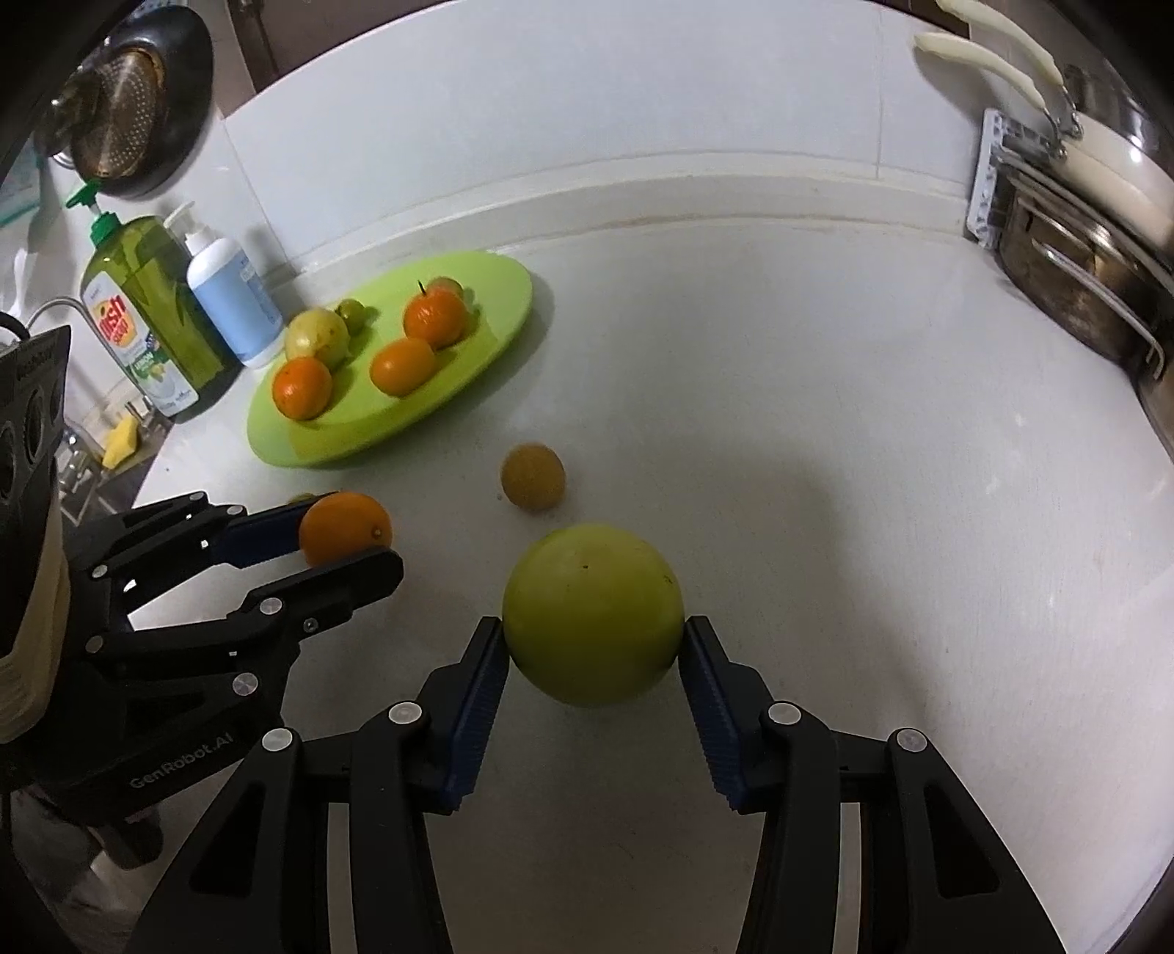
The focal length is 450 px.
A tight bounding box around the dish soap bottle at <258, 319> must grow to also include the brown round fruit at <532, 468>. Which side edge has to be pushed outward, the left or right one?
1. left
2. right
Answer:
2
Would the dish soap bottle at <258, 319> survive a crop that discards the right half of the image?
1. yes
2. no
Answer:
1
For a narrow frame that holds only half the photo, right or left, which half should go in so the green plate at <360, 415> is included?
1. left
2. right
Answer:
1
If the big green fruit at <593, 614> is ranked as more distant from the camera than the dish soap bottle at <258, 319>, is that ranking wrong or correct?
1. correct
2. wrong
Answer:
2
